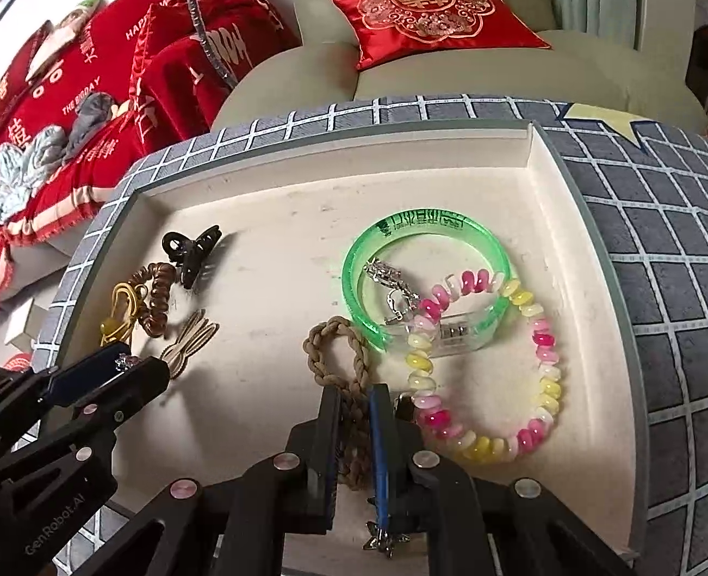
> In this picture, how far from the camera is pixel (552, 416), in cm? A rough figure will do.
11cm
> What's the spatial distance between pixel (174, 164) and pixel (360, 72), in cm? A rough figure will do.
46cm
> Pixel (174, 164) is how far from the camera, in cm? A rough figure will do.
30cm
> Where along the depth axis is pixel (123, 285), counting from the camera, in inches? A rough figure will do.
7in
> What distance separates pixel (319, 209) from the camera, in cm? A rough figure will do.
19cm
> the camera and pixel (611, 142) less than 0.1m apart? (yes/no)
No
